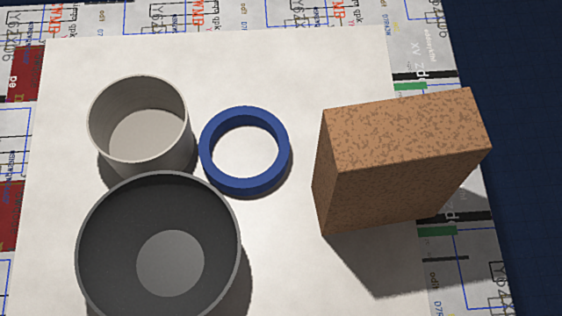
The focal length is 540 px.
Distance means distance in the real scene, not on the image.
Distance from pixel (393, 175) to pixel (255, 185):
18 cm
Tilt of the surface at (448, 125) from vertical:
90°
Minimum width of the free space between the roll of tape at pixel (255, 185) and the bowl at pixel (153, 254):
3 cm
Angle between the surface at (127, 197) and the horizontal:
66°
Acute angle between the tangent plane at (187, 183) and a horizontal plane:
74°
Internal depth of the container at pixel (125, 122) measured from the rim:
6 cm
